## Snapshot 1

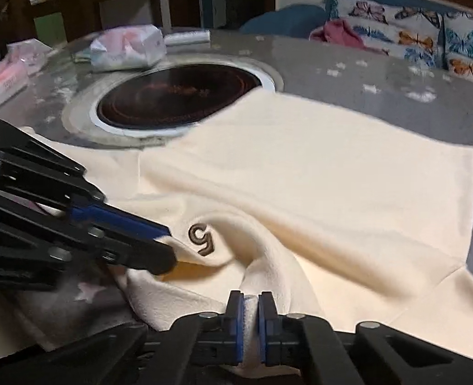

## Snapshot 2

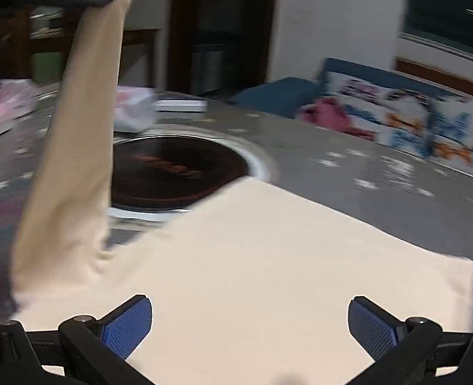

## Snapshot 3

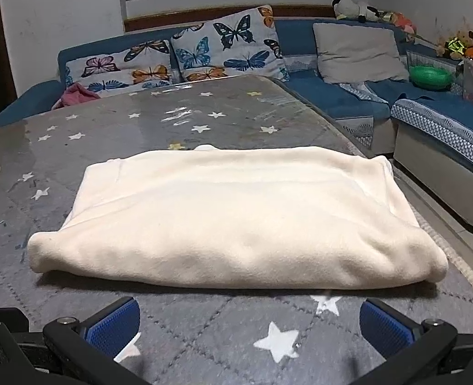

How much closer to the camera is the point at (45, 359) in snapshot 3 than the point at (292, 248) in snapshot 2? 22.2 centimeters.
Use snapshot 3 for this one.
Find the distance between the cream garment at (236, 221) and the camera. 21.3 centimeters.
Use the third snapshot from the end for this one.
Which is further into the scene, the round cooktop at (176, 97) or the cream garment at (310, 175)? The round cooktop.
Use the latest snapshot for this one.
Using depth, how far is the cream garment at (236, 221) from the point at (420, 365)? 15.8 centimeters.
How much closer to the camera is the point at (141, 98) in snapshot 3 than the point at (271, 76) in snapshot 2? 154.3 centimeters.
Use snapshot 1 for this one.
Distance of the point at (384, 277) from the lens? 19.0 centimeters.
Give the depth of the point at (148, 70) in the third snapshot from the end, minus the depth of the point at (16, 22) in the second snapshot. -257.1 centimeters.
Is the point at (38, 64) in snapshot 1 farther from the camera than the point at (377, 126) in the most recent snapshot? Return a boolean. False
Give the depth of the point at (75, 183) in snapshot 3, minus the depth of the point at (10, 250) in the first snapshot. 23.1 centimeters.
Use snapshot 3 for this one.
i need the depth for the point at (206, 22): 175.8 centimeters.
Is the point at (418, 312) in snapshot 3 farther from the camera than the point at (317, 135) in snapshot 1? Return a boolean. False
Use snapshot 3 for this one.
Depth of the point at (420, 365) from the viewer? 6.2 centimeters.
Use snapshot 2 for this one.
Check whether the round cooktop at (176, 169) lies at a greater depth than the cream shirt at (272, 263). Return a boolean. True
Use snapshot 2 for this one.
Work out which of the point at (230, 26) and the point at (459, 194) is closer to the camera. The point at (459, 194).
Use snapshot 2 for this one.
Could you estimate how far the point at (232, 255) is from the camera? 28.5 centimeters.
